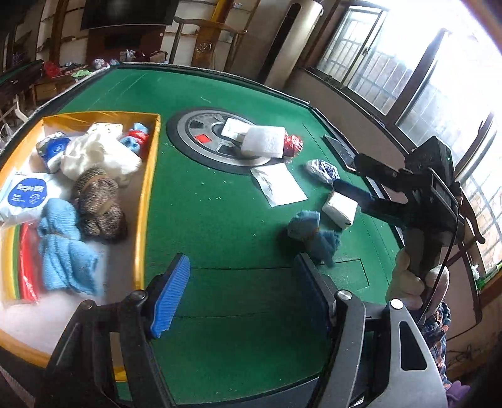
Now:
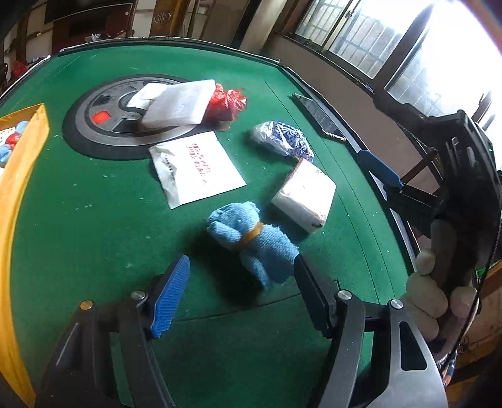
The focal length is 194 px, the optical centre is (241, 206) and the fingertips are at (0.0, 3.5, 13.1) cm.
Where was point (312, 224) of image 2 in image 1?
[345, 223]
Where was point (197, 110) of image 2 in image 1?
[279, 149]
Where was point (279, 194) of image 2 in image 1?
[326, 205]
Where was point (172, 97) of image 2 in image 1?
[259, 136]
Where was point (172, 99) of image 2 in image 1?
[260, 138]
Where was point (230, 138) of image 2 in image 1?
[293, 168]
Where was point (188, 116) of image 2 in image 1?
[275, 152]
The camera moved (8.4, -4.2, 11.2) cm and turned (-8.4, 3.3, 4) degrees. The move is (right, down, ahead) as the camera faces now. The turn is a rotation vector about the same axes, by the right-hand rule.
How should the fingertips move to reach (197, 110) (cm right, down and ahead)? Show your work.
Same point in image 1: (279, 149)
Lens distortion: too large to triangulate
Estimated depth ≈ 18.1 cm
Right of the camera ≈ -4.5 cm
Down from the camera ≈ -10.0 cm
From the fingertips = (right, down, depth) − fingertips = (-4.5, -10.0, 18.1) − (0.0, 3.5, 13.1) = (-4.5, -13.5, 5.0) cm
Between the fingers? no
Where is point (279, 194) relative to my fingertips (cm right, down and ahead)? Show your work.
Same point in image 1: (326, 205)
Lens distortion: too large to triangulate
Estimated depth ≈ 18.3 cm
Right of the camera = (x − centre x) × depth / focal length = (279 − 241) × 18.3 / 194 = 3.6 cm
Down from the camera = (y − centre y) × depth / focal length = (194 − 206) × 18.3 / 194 = -1.1 cm
From the fingertips = (right, down, depth) − fingertips = (3.6, -1.1, 18.3) − (0.0, 3.5, 13.1) = (3.6, -4.6, 5.2) cm
Between the fingers? no
